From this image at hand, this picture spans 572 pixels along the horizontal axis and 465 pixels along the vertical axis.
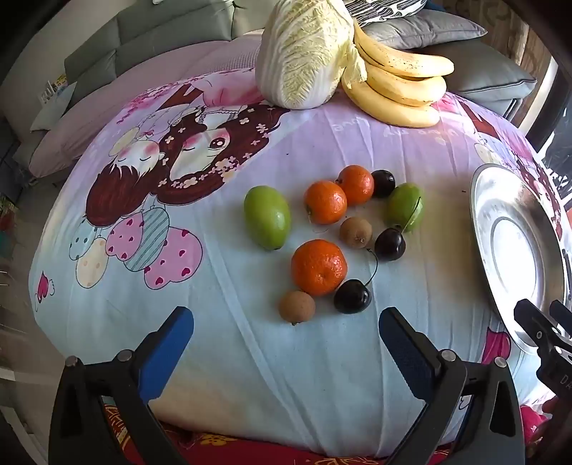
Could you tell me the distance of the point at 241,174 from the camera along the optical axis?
0.219m

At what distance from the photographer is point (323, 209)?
0.169 m

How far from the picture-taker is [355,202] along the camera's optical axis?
18.4cm

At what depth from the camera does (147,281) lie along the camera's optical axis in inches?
7.04

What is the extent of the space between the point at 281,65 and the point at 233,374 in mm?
306

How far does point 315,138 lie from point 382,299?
7.37 inches

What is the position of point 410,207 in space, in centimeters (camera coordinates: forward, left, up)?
(16.0, -10.6, 3.2)

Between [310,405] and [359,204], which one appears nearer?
[310,405]

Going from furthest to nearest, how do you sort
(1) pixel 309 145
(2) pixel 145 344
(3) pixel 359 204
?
(1) pixel 309 145, (3) pixel 359 204, (2) pixel 145 344

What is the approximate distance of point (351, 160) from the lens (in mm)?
214

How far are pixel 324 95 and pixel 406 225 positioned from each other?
0.194m

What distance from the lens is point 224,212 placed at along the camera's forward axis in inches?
7.93

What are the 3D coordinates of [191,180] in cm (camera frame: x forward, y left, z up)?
(22.6, 10.6, 7.4)

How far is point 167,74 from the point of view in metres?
0.463

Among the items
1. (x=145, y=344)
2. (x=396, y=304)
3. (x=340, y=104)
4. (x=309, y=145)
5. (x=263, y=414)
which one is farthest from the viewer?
(x=340, y=104)

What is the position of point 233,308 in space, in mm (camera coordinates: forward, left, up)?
(165, 41, -49)

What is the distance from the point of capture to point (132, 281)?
0.180 m

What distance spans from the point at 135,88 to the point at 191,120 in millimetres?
571

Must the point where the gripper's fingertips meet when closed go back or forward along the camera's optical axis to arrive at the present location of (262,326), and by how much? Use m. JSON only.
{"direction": "forward", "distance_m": 0.027}

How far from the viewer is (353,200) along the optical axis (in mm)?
182

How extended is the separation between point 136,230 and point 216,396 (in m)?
0.188

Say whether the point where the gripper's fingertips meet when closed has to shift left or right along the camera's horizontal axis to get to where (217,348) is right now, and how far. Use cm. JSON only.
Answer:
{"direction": "left", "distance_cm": 5.3}

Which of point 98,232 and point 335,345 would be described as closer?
point 335,345

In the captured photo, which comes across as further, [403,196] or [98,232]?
[98,232]

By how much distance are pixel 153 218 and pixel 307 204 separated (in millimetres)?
166

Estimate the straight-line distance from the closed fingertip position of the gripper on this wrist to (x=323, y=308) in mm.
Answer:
44

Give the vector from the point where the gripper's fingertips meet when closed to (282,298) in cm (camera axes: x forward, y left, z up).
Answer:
(2.3, 0.2, -0.3)
